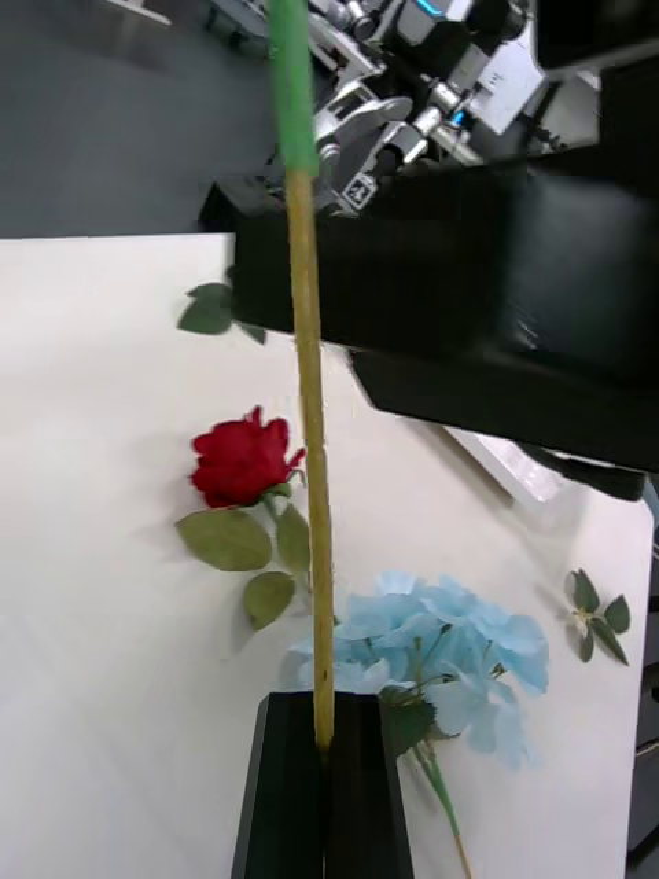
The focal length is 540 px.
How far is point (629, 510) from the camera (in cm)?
85.2
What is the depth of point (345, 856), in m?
0.078
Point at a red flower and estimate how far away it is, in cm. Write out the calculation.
Position in the image: (232, 462)
Edges: (198, 488), (288, 430)
Size in the image = √((288 − 198)² + (488 − 430)²) = 107 px
Actual size ≈ 8.3 cm
Depth = focal length × actual size / size in the image = 540 × 8.3 / 107 = 41.9 cm
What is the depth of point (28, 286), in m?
0.455
